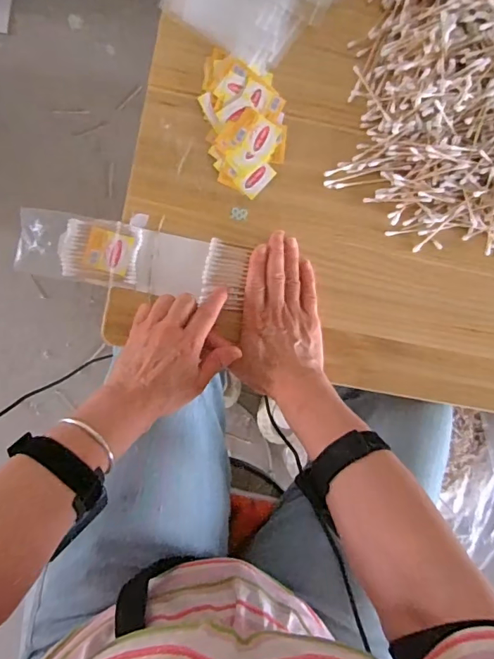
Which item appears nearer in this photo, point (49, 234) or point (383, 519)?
point (383, 519)

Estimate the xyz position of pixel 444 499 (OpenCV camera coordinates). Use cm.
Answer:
(44.5, 38.3, 103.0)

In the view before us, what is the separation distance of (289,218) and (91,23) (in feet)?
3.13

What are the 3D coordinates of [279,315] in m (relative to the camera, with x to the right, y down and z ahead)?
(0.035, -0.015, 0.486)

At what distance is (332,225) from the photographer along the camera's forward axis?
1.716 ft

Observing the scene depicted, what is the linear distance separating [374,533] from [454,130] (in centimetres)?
43.9

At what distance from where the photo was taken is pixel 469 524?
1.00m

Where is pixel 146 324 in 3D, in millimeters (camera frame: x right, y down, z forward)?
(-102, -5, 461)

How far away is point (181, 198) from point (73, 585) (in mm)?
405

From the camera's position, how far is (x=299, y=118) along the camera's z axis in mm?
512

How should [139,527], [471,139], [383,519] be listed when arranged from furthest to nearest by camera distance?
[471,139] > [139,527] > [383,519]

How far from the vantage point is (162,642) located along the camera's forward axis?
0.24 meters

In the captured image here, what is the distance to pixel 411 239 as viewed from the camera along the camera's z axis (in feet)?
1.76

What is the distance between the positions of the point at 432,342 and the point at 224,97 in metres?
0.37

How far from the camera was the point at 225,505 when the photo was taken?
1.758ft

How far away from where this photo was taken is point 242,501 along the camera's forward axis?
1.866 feet

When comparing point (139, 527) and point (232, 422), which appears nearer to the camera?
point (139, 527)

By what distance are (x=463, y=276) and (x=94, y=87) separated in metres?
0.97

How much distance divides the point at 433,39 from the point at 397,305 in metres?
0.28

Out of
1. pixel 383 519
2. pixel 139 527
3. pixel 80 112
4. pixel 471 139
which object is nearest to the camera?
pixel 383 519

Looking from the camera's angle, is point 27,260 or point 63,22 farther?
point 63,22

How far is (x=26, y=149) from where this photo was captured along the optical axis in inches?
43.65

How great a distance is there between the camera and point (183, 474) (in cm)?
49.1
